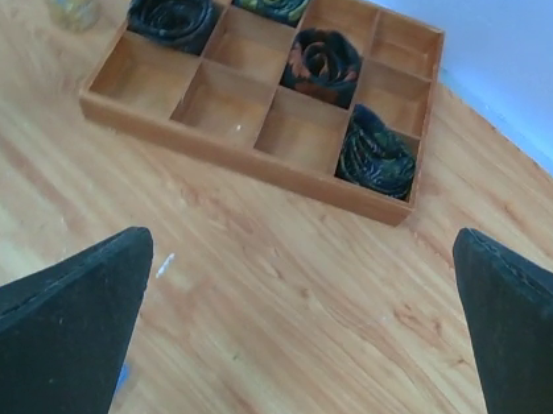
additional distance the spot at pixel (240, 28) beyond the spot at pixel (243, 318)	103 mm
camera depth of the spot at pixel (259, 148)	557 mm
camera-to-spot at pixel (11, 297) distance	100 mm
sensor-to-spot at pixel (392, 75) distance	592 mm
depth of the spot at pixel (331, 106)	542 mm
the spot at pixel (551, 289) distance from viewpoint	93 mm
